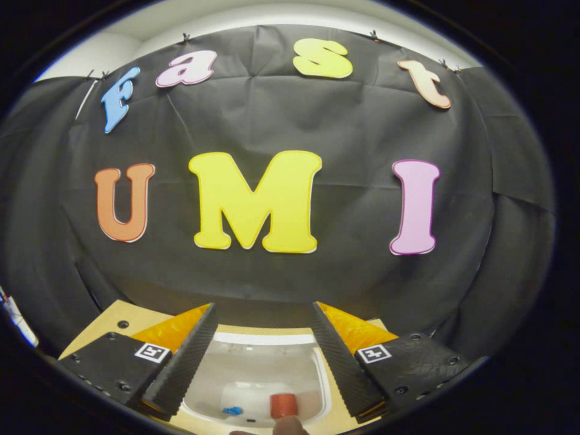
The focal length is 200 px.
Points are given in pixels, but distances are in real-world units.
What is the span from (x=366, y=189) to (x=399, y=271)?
0.301 metres

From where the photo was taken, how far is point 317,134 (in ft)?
1.484

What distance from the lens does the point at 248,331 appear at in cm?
52.9

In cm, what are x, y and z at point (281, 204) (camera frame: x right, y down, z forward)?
(-2.0, -3.7, 46.7)

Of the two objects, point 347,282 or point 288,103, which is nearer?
point 288,103

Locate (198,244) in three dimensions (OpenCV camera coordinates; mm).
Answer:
(-245, 83, 474)

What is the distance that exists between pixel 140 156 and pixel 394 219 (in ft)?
2.532

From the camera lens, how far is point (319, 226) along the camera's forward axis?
0.479m

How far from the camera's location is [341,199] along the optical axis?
47.1 cm

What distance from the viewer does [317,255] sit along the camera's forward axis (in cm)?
48.9

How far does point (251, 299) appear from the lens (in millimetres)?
503

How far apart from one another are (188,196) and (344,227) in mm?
417

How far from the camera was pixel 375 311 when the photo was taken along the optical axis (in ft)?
1.825

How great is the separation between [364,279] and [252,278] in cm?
32.1

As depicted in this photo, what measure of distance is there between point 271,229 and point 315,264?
6.15 inches

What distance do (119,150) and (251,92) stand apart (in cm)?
49.4

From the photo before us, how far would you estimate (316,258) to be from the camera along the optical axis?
49.0cm

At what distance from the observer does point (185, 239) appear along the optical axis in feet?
1.548

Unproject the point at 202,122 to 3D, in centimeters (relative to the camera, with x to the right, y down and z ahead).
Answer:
(-22.9, -30.2, 43.3)
